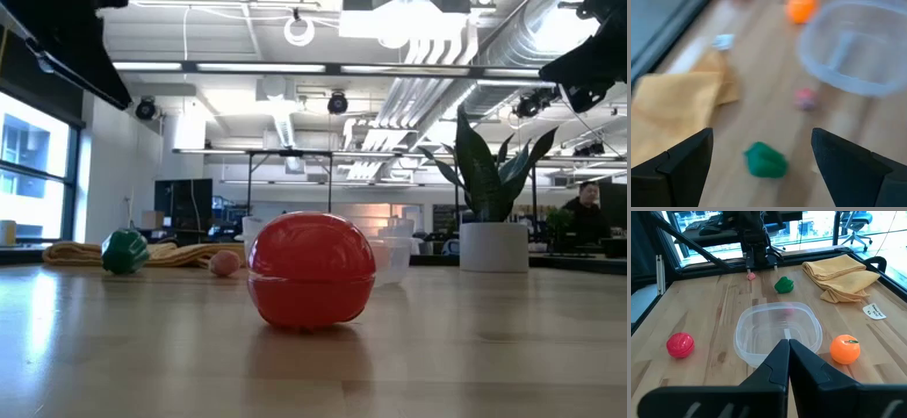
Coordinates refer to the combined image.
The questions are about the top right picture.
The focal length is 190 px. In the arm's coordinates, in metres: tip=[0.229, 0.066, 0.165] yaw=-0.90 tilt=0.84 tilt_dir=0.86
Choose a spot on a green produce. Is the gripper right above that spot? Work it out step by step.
Green produce: pixel (765, 160)
Where the gripper would land: (782, 171)
Offset right in the picture ~ -0.020 m
Offset up in the picture ~ 0.013 m
Picture right, in the arm's axes = (cos(yaw), sin(yaw)) = (cos(-0.90), sin(-0.90)) = (0.622, -0.783)
Picture up, in the arm's axes = (-sin(yaw), cos(yaw)) = (0.783, 0.622)
Move = offset right * picture right + offset up * picture up = -0.020 * (0.622, -0.783) + 0.013 * (0.783, 0.622) = (-0.002, 0.024) m
New position = tip + move = (0.229, 0.066) + (-0.002, 0.024) = (0.227, 0.090) m
Length of the move = sqrt((-0.002)**2 + 0.024**2) = 0.024 m
Lined up (within 0.02 m)? 0.024 >= 0.02, so no
